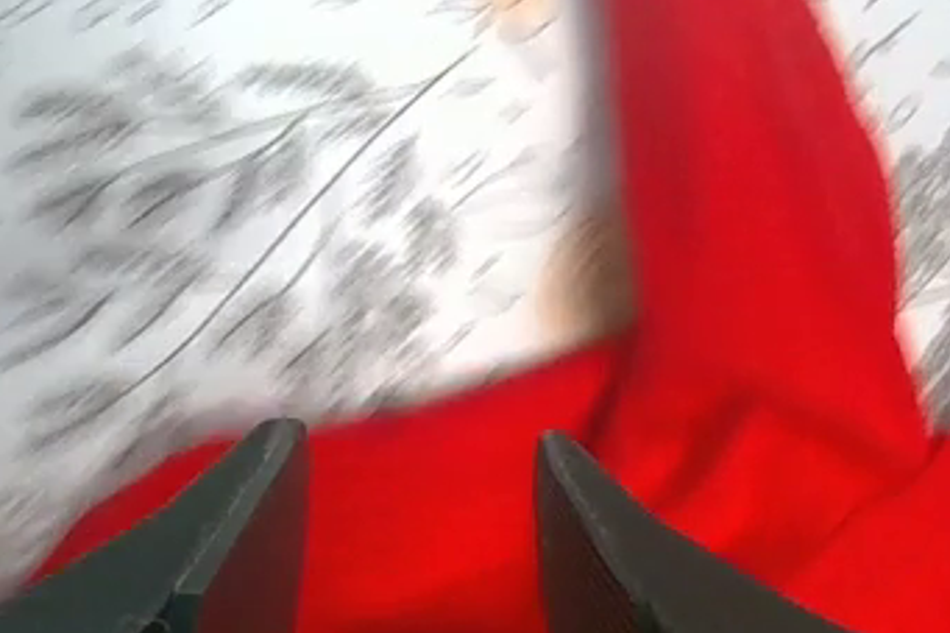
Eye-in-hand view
> Lateral offset, tool tip to the red cloth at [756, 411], in centimetres? Use signs: + is right.
7.2
> How deep is the red cloth relative to the fingertips, in the gripper's pointing direction, in centimetres?
5.2
